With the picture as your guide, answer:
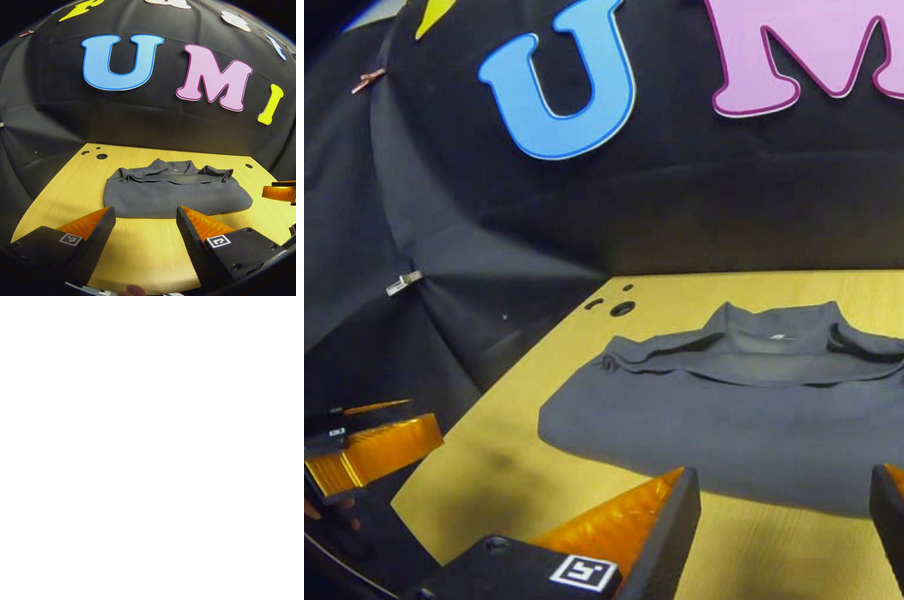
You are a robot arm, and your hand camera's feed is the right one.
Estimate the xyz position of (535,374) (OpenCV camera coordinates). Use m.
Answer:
(-0.127, 0.139, 0.648)

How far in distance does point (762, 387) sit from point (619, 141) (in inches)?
18.49

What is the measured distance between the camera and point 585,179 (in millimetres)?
670

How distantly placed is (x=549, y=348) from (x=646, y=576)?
25.69 inches

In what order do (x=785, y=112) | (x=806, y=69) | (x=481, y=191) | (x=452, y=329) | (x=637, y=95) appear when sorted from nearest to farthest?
1. (x=806, y=69)
2. (x=785, y=112)
3. (x=637, y=95)
4. (x=481, y=191)
5. (x=452, y=329)

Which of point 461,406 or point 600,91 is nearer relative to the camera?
point 600,91

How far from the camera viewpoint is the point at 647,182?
60.5cm

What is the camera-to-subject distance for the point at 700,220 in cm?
61.7

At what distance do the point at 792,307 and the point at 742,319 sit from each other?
0.267ft

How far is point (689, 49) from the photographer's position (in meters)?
0.40

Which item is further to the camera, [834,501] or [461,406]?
[461,406]

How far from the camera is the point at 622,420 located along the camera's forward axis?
1.445 ft

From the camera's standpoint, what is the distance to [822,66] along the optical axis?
0.32m

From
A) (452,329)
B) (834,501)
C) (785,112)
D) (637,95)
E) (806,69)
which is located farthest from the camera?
(452,329)

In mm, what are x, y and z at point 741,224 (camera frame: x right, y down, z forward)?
(219, -143, 581)

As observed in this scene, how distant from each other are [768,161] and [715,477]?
0.46 m

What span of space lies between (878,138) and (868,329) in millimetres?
301

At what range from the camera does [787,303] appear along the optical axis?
55.3 centimetres

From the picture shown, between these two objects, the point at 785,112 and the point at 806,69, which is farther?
the point at 785,112

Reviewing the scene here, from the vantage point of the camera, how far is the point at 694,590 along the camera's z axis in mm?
228

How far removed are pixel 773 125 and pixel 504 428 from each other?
2.047 ft

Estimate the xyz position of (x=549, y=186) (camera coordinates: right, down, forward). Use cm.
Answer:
(-12.4, -24.4, 72.4)

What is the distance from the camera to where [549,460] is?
17.73 inches
